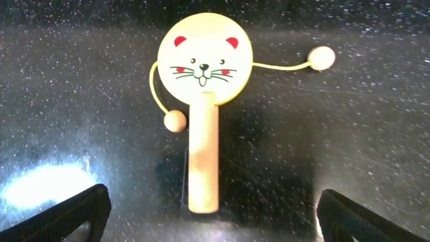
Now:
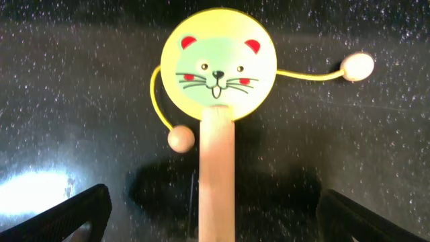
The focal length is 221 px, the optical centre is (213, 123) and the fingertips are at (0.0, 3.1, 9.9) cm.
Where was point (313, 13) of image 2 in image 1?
[286, 13]
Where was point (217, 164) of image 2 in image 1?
[203, 141]
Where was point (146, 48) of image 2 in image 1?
[147, 46]
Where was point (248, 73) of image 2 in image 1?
[228, 65]
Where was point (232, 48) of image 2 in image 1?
[215, 44]
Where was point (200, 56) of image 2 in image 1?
[189, 52]
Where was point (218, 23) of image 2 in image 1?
[205, 25]
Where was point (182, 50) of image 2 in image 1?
[175, 47]
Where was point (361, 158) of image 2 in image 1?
[327, 137]
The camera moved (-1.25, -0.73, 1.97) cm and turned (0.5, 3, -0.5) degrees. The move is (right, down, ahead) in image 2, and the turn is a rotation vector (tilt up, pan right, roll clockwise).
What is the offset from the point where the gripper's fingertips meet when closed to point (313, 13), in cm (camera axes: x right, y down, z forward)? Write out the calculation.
Match in image 1: (286, 13)
Lens distortion: small
With the camera's turn undone = (286, 13) rotated by (-0.5, -3, 0.5) degrees = (274, 18)
Parallax in x = 274 - 313 = -39 px
Pixels from centre = 274 - 213 = 61 px
Depth = (focal length * move right - pixels from centre * move ahead) / parallax = (221 * (-1.25) - 61 * 1.97) / (-39) = (-276.25 - 120.17) / (-39) = -396.42 / (-39) = 10.2 cm
Right of the camera = (x - centre x) * depth / focal length = (313 - 213) * 10.2 / 221 = 4.6 cm
Down from the camera = (y - centre y) * depth / focal length = (13 - 123) * 10.2 / 221 = -5.1 cm
Offset = (right, down, depth) - fingertips = (4.6, -5.1, 10.2) - (0.0, 3.1, 9.9) = (4.6, -8.2, 0.3) cm
Between the fingers? no
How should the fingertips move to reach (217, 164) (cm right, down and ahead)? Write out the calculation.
Match in image 1: (203, 141)
Lens distortion: small
With the camera's turn undone = (203, 141) rotated by (-0.5, -3, 0.5) degrees = (191, 143)
Parallax in x = 191 - 217 = -26 px
Pixels from centre = 191 - 213 = -22 px
Depth = (focal length * move right - pixels from centre * move ahead) / parallax = (221 * (-1.25) - (-22) * 1.97) / (-26) = (-276.25 - (-43.34)) / (-26) = -232.91 / (-26) = 9.0 cm
Right of the camera = (x - centre x) * depth / focal length = (217 - 213) * 9.0 / 221 = 0.2 cm
Down from the camera = (y - centre y) * depth / focal length = (164 - 123) * 9.0 / 221 = 1.7 cm
Offset = (right, down, depth) - fingertips = (0.2, 1.7, 9.0) - (0.0, 3.1, 9.9) = (0.2, -1.4, -0.9) cm
Between the fingers? maybe
